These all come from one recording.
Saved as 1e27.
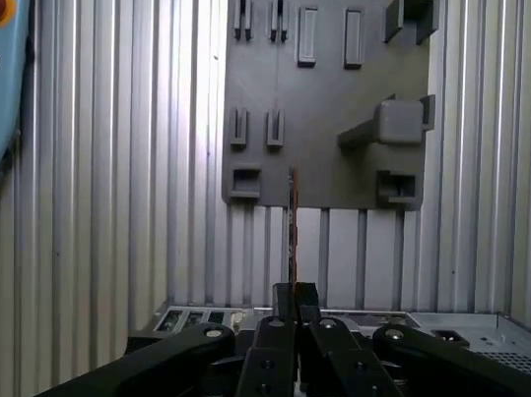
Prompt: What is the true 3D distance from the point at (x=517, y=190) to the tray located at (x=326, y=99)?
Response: 22.4 cm

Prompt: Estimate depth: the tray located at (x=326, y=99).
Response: 39.0 cm

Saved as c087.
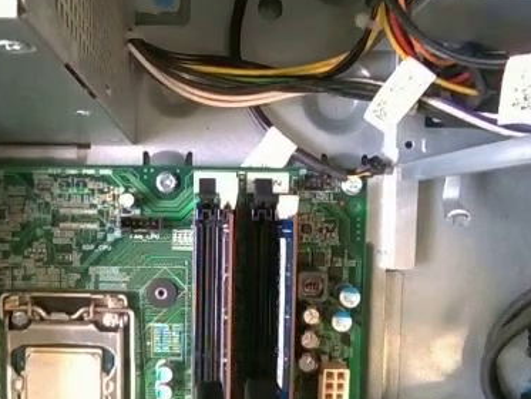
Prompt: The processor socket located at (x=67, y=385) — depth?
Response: 20.7 cm

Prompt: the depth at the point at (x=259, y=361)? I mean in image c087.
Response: 20.4 cm

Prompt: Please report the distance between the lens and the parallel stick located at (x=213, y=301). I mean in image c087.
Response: 21.3 cm

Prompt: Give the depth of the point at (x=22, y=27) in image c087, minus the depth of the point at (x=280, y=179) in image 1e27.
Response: -31.5 cm

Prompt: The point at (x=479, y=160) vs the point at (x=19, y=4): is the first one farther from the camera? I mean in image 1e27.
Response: yes

